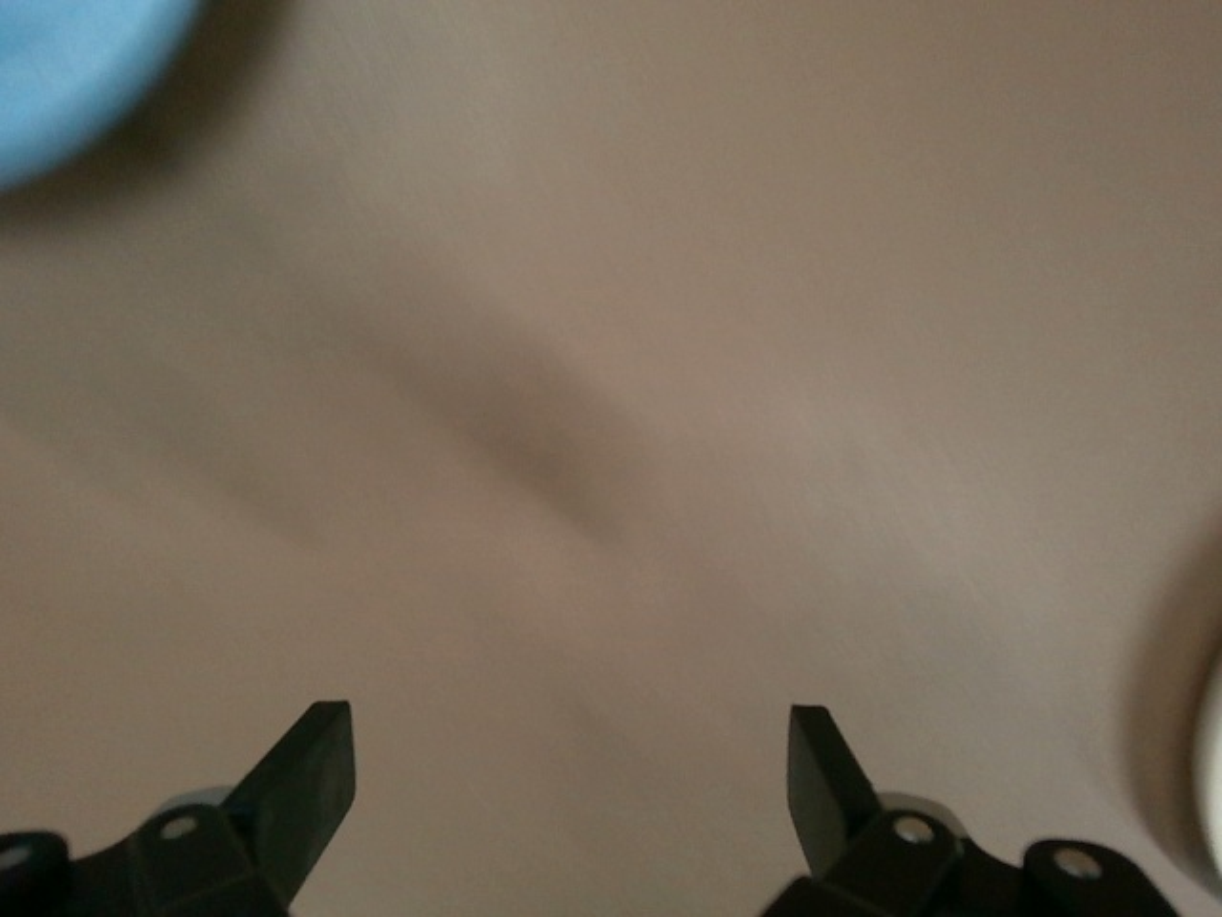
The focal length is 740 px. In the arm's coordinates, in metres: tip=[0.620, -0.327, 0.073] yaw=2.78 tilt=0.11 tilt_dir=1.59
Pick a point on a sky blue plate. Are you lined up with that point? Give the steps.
Sky blue plate: at (79, 58)
Going straight down, the gripper lands at: (575, 610)
Offset right in the image ≈ -0.123 m
Offset up in the image ≈ 0.162 m
Image right, in the arm's axes = (cos(yaw), sin(yaw)) = (cos(2.78), sin(2.78)) = (-0.935, 0.354)
Image up, in the arm's axes = (-sin(yaw), cos(yaw)) = (-0.354, -0.935)
Move = offset right × image right + offset up × image up = -0.123 × (-0.935, 0.354) + 0.162 × (-0.354, -0.935) = (0.058, -0.195) m
New position = tip + move = (0.620, -0.327) + (0.058, -0.195) = (0.678, -0.522) m
Distance to move = √(0.058² + (-0.195)²) = 0.203 m
Lined up (within 0.02 m)? 0.203 ≥ 0.02, so no
